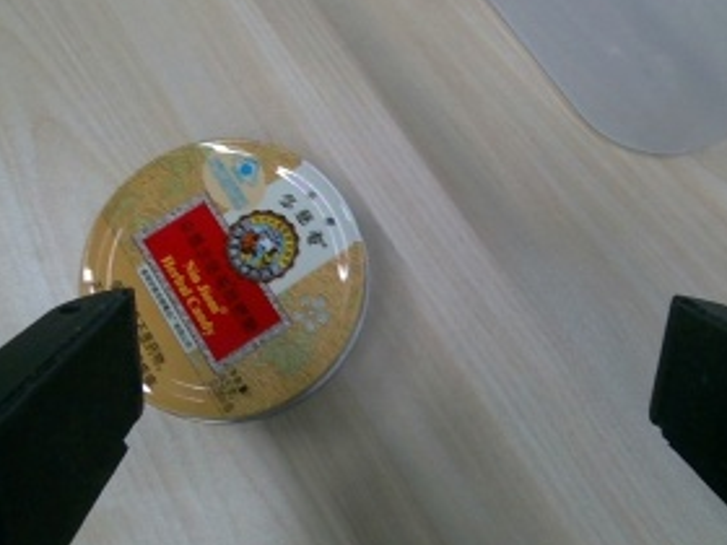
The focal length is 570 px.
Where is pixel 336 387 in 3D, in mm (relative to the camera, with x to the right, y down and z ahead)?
(-7, 31, 151)

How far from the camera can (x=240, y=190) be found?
13.9cm

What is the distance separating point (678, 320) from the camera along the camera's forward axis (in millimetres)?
87

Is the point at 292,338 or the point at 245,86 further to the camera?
the point at 245,86

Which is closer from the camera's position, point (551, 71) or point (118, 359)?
point (118, 359)

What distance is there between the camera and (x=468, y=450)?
148mm

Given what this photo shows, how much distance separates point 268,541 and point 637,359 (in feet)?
0.35

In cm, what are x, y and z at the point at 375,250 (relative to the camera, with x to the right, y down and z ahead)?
(0.3, -0.6, 16.0)

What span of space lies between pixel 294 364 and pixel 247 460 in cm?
3.6

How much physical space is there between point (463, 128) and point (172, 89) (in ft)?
0.29

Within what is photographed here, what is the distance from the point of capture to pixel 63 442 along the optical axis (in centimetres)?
6.7

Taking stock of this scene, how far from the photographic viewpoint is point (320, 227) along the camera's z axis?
13.7 cm

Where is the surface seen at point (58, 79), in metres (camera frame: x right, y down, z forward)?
(-0.095, -0.061, 0.171)

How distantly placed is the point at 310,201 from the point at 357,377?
49 mm

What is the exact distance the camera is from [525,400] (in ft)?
0.50

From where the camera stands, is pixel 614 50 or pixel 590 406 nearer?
pixel 590 406

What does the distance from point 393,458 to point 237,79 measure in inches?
4.74

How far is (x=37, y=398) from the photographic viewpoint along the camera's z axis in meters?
0.06

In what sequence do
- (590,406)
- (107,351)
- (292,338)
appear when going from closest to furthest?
1. (107,351)
2. (292,338)
3. (590,406)

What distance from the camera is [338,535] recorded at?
0.468 ft

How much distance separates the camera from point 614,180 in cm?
16.7

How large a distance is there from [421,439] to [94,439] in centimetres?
9.3

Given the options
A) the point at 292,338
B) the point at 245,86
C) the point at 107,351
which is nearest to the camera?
the point at 107,351
